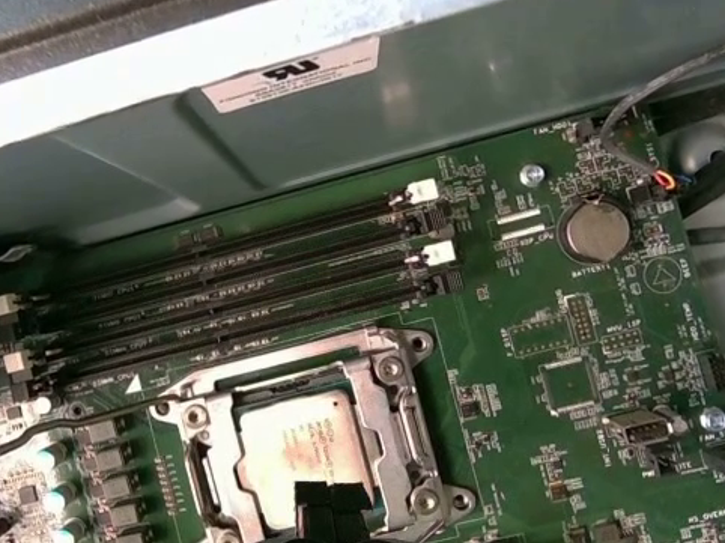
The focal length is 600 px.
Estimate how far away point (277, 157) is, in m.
0.163
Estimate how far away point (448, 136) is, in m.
0.190
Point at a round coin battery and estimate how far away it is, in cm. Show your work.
Position in the image: (593, 227)
Opposite edges: (560, 230), (630, 230)
Span in pixels = 630 − 560 = 70 px
Physical span ≈ 2.2 cm
Depth = focal length × physical span / span in pixels = 600 × 2.2 / 70 = 18.9 cm
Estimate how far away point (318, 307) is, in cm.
20.9
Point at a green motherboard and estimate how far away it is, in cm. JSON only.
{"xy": [557, 382], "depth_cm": 20.2}
